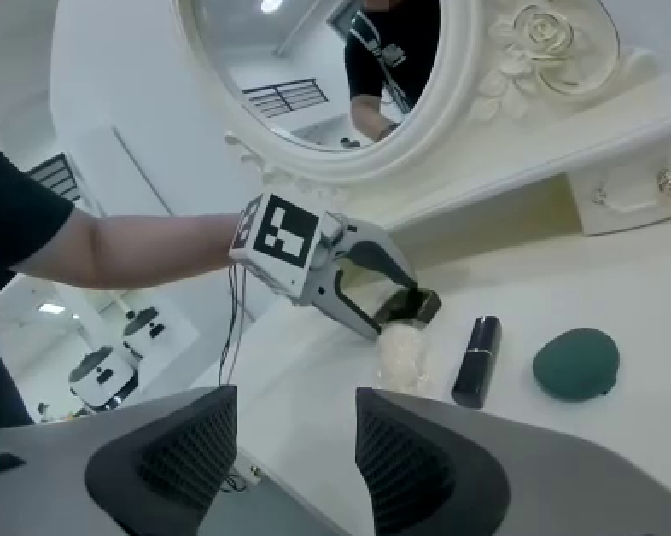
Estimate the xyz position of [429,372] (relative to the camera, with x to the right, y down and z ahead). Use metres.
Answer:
(0.084, 0.093, 0.218)

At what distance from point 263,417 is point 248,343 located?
0.294 meters

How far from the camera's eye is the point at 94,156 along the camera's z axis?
0.826m

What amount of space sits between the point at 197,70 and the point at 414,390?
2.285 ft

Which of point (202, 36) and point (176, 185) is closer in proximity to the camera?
point (202, 36)

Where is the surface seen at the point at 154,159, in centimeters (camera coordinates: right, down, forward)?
(-73.5, -44.9, 85.6)

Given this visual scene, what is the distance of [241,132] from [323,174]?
22.5 centimetres

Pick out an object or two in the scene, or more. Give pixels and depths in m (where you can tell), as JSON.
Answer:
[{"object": "puff", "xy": [400, 355], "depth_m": 0.241}, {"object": "small drawer", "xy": [647, 185]}, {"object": "lipstick", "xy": [478, 359], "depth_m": 0.176}, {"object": "sponge", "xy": [576, 364]}]

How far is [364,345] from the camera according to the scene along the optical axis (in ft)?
1.024

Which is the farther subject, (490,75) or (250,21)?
(250,21)

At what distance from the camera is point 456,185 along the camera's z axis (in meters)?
0.312

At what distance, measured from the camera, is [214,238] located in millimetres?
285

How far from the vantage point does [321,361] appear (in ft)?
1.107

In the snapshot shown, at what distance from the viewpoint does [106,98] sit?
2.578 feet

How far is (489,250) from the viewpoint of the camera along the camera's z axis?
315mm

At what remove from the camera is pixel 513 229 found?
0.313 m

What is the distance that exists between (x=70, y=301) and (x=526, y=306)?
2735 mm

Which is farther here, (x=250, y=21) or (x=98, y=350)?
(x=250, y=21)
